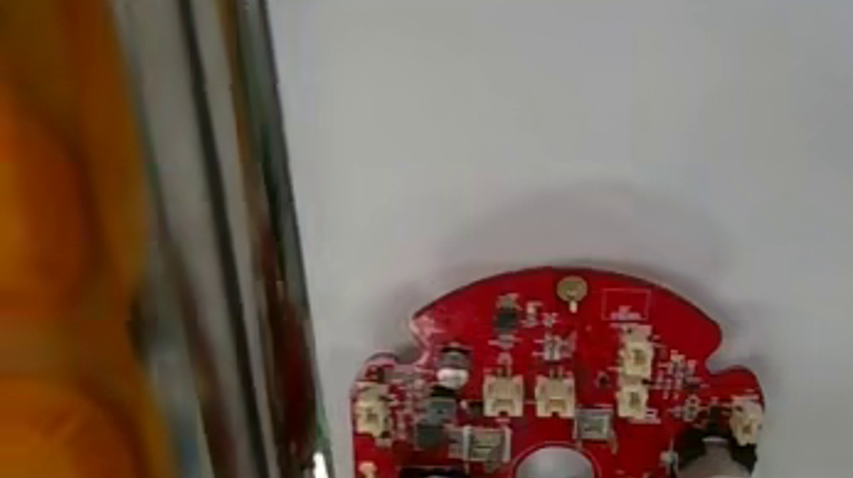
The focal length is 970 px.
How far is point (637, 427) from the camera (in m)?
0.22
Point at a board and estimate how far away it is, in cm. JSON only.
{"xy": [555, 432], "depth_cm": 21.6}
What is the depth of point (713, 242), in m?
0.21
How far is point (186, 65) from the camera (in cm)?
18.1
